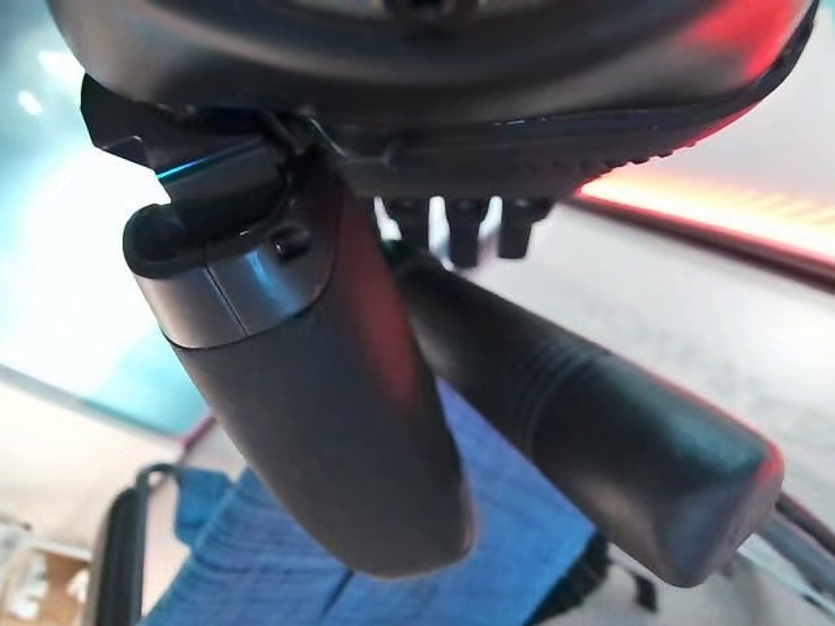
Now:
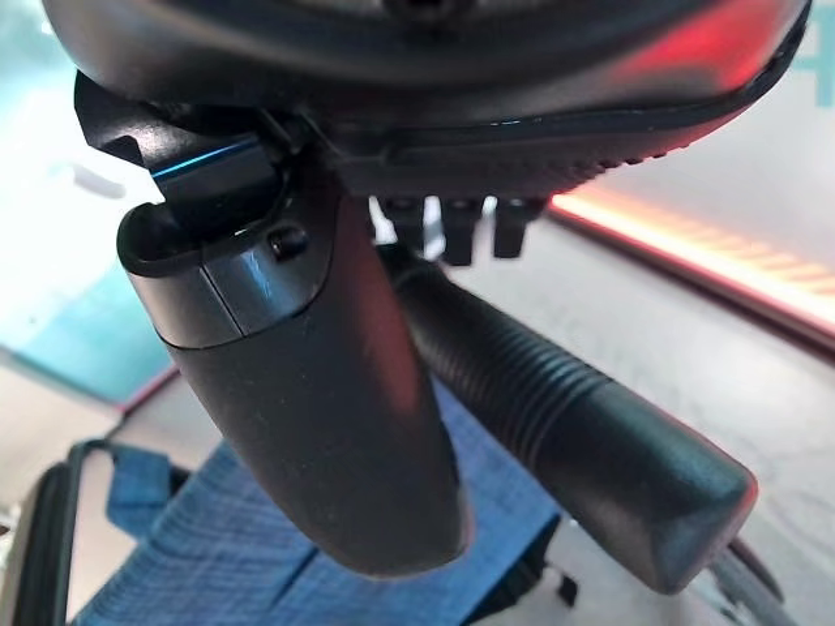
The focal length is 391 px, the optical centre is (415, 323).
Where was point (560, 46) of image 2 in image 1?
on the gripper
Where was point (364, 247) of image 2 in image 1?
on the gripper
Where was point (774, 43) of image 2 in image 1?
on the gripper
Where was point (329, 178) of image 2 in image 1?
on the gripper
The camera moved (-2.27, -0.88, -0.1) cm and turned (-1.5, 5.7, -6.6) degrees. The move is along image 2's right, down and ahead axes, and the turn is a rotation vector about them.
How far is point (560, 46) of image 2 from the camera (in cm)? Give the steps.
In image 1: it moves with the camera, so can't triangulate
Depth by eye ≈ 4.3 cm
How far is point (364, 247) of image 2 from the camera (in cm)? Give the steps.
In image 1: it moves with the camera, so can't triangulate
Depth by eye ≈ 6.5 cm
